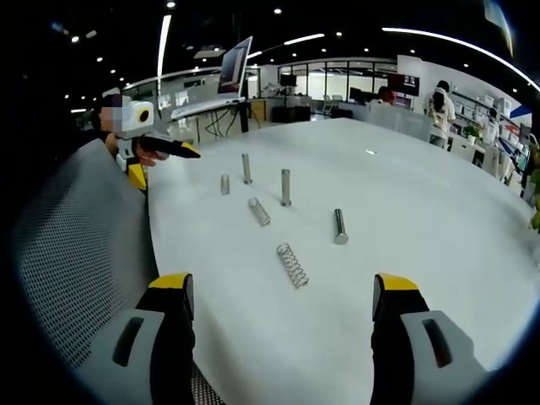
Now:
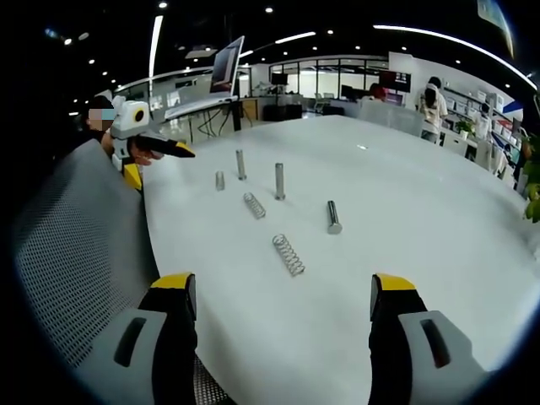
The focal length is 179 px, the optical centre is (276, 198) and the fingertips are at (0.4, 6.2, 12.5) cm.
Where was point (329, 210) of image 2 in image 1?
[335, 219]
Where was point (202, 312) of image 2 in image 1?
[201, 314]
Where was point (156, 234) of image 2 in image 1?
[159, 235]
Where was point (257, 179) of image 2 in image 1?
[263, 183]
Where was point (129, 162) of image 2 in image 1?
[134, 162]
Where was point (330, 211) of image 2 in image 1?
[337, 220]
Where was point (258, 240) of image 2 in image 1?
[262, 247]
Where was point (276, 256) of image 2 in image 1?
[279, 265]
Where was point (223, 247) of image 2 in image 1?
[226, 253]
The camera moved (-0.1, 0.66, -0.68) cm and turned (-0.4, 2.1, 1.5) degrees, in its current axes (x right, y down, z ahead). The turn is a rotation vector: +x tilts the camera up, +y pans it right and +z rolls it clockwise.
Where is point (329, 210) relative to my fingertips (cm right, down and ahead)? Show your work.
Same point in image 1: (335, 219)
Lens distortion: small
Corrected for the turn = (335, 219) rotated by (0.4, -2.1, -1.5) degrees = (328, 216)
Shift in y = 216 − 210 = 6 px, too small to triangulate
Estimated depth ≈ 25.5 cm
Right of the camera = (x − centre x) × depth / focal length = (329 − 276) × 25.5 / 179 = 7.6 cm
Down from the camera = (y − centre y) × depth / focal length = (210 − 198) × 25.5 / 179 = 1.7 cm
Offset = (right, down, depth) − fingertips = (7.6, 1.7, 25.5) − (0.4, 6.2, 12.5) = (7.2, -4.5, 13.0) cm
Between the fingers? no
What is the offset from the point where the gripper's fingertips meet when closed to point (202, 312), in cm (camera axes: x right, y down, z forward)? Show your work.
Same point in image 1: (201, 314)
Lens distortion: too large to triangulate
Estimated depth ≈ 13.3 cm
Right of the camera ≈ -7.1 cm
Down from the camera ≈ 10.7 cm
Offset = (right, down, depth) − fingertips = (-7.1, 10.7, 13.3) − (0.4, 6.2, 12.5) = (-7.5, 4.5, 0.8) cm
Between the fingers? no
